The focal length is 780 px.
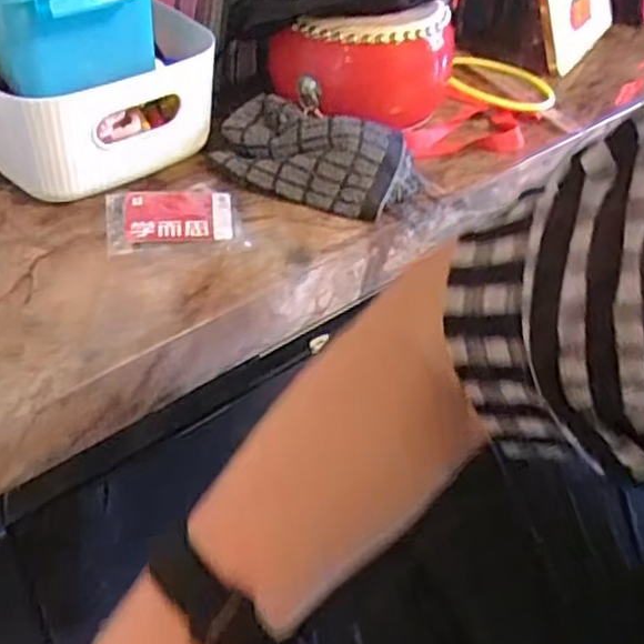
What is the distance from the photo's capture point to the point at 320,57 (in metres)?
0.71

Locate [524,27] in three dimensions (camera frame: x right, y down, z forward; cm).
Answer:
(28.3, -41.0, 106.6)

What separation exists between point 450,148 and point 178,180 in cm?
27.0

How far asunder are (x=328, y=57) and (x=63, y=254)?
30.7 centimetres

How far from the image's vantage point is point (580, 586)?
48.1 centimetres

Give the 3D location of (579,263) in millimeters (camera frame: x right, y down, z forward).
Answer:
(94, -22, 288)

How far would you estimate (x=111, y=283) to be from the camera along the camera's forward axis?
584 millimetres

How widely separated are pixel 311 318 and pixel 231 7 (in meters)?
0.30

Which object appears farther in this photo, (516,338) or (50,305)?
(50,305)

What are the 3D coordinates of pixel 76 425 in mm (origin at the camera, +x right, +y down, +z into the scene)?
(-163, 68, 519)

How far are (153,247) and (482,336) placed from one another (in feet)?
1.18

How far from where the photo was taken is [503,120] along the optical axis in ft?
2.58

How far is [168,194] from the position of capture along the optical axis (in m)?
0.64

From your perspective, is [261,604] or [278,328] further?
[278,328]

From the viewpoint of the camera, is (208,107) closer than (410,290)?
No

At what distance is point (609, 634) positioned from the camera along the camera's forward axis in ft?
1.59

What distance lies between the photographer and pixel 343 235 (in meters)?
0.64

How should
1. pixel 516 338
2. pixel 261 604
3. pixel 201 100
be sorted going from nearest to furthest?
pixel 516 338
pixel 261 604
pixel 201 100

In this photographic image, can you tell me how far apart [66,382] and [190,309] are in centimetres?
10.3

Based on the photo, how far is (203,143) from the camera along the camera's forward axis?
27.16 inches

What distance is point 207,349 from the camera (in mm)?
574

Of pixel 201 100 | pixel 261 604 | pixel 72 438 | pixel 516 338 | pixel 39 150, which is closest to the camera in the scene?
pixel 516 338

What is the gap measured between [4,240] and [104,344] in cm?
14.8
